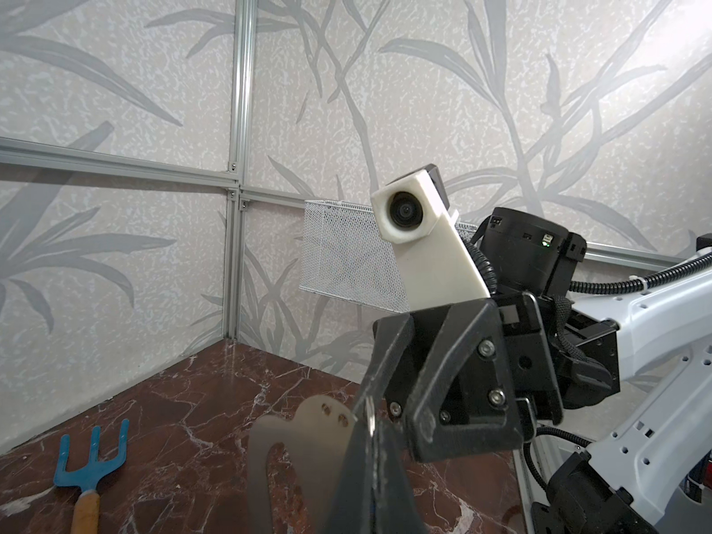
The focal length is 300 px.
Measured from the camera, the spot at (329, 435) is 0.110 metres away.
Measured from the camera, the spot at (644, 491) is 0.285 metres away.
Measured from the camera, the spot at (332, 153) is 0.709 metres away.
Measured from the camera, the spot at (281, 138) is 0.750 metres away.
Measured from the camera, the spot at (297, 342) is 0.819 metres away.
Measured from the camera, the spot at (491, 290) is 0.185 metres away.
